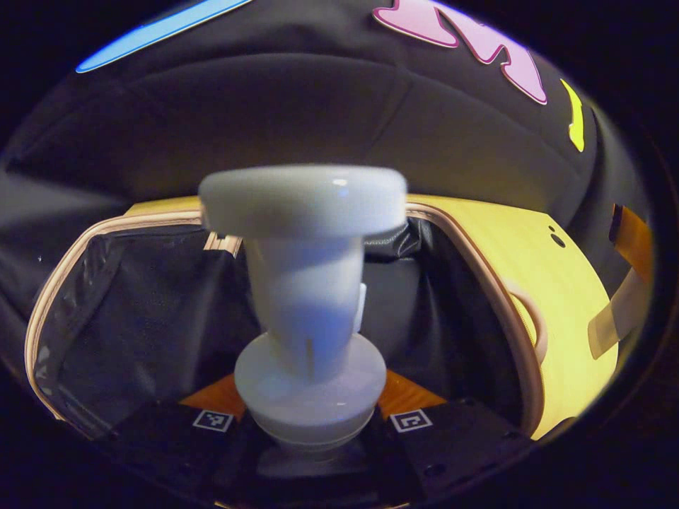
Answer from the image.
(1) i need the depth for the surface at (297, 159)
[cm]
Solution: 26.6
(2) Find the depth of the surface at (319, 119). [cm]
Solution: 21.7
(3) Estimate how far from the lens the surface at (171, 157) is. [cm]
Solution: 21.0
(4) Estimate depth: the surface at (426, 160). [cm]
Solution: 28.7
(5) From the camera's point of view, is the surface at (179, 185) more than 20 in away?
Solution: No.
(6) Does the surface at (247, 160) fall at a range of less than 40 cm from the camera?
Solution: Yes.
